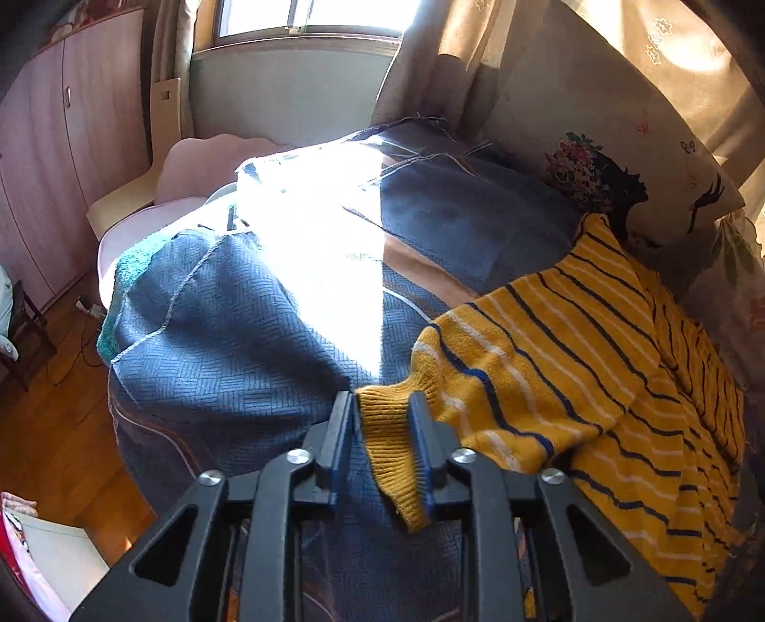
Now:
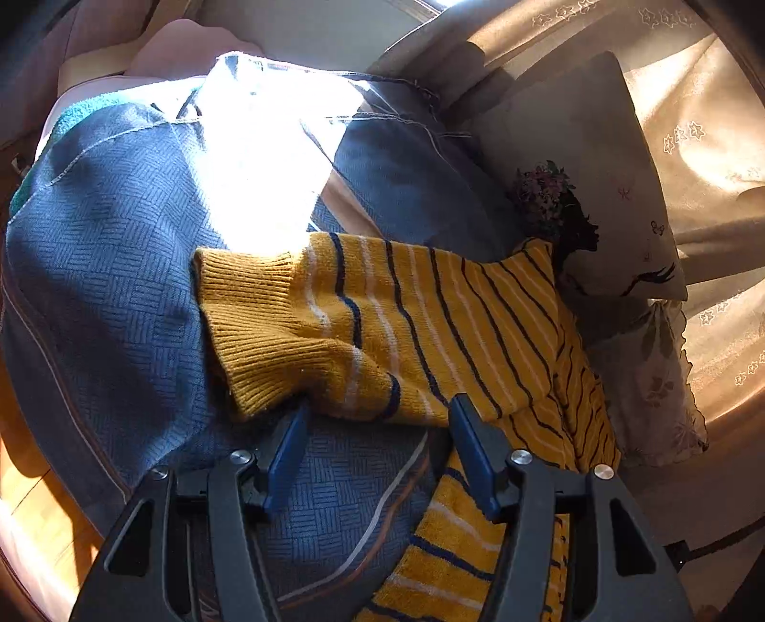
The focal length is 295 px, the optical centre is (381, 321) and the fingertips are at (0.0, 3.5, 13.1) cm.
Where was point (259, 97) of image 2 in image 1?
[290, 192]
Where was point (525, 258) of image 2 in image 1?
[590, 239]
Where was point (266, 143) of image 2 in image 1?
[317, 233]
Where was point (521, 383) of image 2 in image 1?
[634, 368]
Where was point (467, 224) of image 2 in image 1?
[526, 229]
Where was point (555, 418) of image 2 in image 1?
[668, 385]
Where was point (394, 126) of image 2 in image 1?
[420, 167]
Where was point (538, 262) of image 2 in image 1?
[602, 237]
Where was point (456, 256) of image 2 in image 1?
[532, 275]
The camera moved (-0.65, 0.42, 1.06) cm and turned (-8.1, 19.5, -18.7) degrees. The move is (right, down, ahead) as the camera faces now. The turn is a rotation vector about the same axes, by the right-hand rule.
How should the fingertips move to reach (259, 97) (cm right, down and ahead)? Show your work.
Match in image 1: (290, 192)
Lens distortion: too large to triangulate
Depth by eye ≈ 15.6 cm
Right of the camera ≈ -8.9 cm
Down from the camera ≈ -16.4 cm
Offset = (right, down, depth) − fingertips = (-8.9, -16.4, 15.6) − (0.0, 3.5, 13.1) = (-8.9, -19.9, 2.5) cm
Between the fingers? no
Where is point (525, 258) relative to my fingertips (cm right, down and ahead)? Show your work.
Match in image 1: (590, 239)
Lens distortion: too large to triangulate
Depth by eye ≈ 29.1 cm
Right of the camera ≈ 15.9 cm
Down from the camera ≈ -6.9 cm
Offset = (right, down, depth) − fingertips = (15.9, -6.9, 29.1) − (0.0, 3.5, 13.1) = (15.9, -10.4, 16.0) cm
Between the fingers? no
